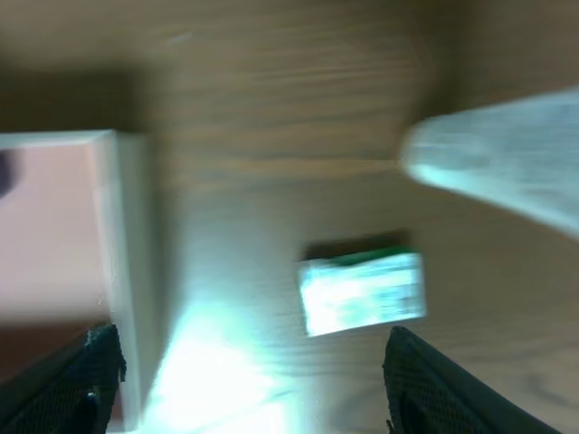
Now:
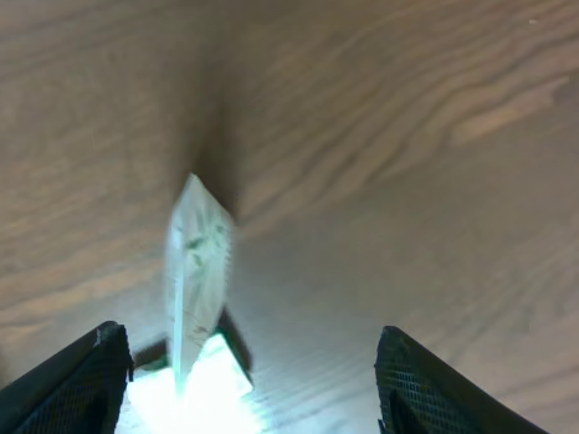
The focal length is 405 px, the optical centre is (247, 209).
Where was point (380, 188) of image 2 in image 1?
out of view
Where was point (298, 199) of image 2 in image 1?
hidden
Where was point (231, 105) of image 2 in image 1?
[502, 27]
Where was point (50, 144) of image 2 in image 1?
[308, 4]
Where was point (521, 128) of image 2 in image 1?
out of view
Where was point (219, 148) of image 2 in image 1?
[472, 68]
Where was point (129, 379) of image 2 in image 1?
[310, 266]
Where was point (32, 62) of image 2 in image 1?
out of view
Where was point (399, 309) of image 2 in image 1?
[574, 290]
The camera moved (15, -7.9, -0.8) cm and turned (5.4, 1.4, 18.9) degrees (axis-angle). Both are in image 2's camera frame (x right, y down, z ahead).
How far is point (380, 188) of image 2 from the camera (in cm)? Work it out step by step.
Match in image 1: out of view, so can't triangulate
Estimated depth ≈ 34.2 cm
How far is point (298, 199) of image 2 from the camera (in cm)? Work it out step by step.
Match in image 1: hidden, so can't triangulate
Estimated depth ≈ 33.9 cm
